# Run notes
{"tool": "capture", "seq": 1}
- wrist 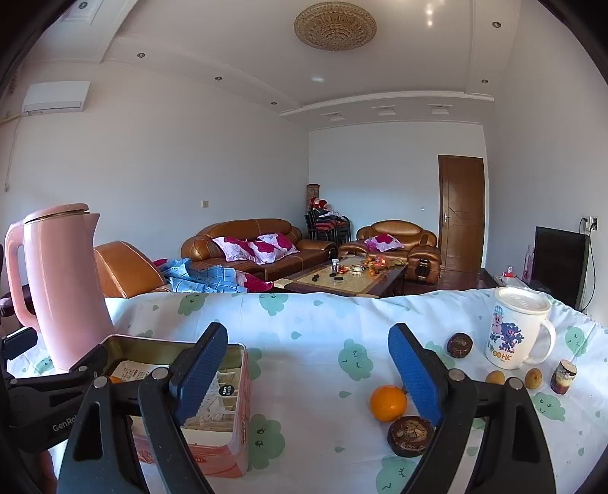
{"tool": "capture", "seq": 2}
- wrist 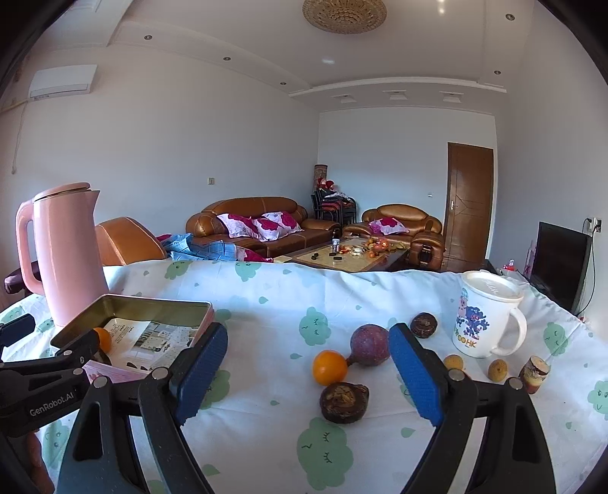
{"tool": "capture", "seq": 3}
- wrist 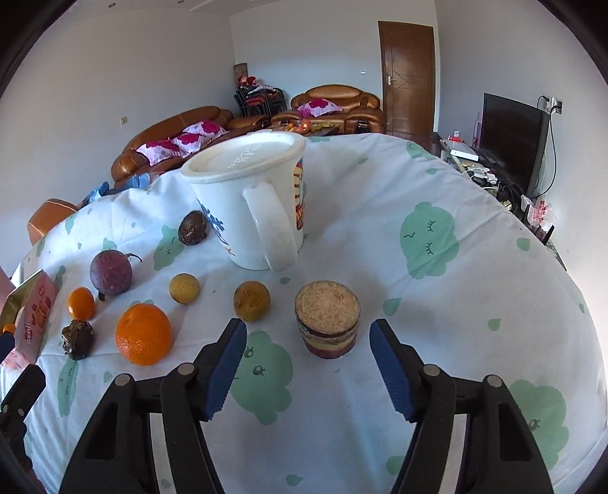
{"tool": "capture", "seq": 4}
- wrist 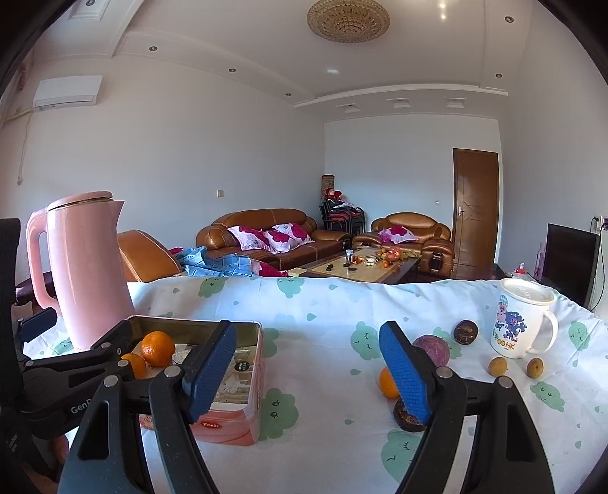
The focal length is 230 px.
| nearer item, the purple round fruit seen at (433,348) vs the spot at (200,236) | The purple round fruit seen at (433,348) |
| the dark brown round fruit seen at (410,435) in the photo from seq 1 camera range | 137 mm |
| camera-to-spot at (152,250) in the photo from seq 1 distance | 2141 mm |
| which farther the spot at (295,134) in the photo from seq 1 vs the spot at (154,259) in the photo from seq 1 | The spot at (295,134) in the photo from seq 1 |
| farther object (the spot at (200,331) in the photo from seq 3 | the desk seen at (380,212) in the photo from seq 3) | The desk seen at (380,212) in the photo from seq 3 |
